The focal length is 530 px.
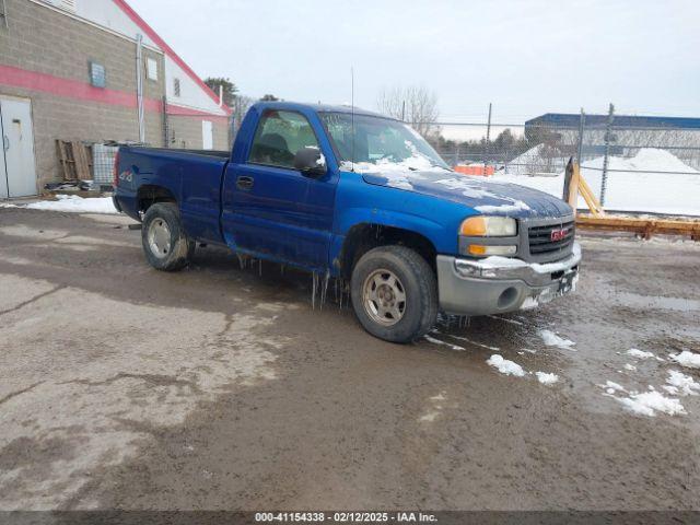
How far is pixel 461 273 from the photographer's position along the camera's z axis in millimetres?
3875

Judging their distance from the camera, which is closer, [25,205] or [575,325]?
[575,325]

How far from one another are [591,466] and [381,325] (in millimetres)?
1999

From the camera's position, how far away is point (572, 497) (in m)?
2.50

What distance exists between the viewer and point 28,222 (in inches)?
398

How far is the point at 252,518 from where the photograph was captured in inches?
90.5

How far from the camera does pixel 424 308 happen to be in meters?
4.09

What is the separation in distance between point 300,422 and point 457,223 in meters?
1.78

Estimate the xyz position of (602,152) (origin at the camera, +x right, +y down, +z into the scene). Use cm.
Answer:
(693, -302, 1462)

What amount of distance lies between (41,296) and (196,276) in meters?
1.64

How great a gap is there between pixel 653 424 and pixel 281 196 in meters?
3.38

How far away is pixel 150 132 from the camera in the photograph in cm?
1977

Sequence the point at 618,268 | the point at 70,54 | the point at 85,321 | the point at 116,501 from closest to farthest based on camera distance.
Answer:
the point at 116,501
the point at 85,321
the point at 618,268
the point at 70,54

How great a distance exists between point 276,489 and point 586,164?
20.7m

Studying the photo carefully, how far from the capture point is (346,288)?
566 centimetres

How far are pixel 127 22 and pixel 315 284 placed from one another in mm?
16481

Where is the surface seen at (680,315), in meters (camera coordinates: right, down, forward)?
(3.42, 0.55, 5.49)

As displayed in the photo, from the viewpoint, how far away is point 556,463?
2764mm

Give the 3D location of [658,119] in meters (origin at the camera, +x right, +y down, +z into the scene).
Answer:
(9.04, -4.18, 15.56)

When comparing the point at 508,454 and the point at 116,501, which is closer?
the point at 116,501

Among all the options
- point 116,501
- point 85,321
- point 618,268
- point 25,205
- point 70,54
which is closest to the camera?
point 116,501

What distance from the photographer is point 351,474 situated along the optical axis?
2.62m

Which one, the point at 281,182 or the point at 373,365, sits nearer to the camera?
the point at 373,365
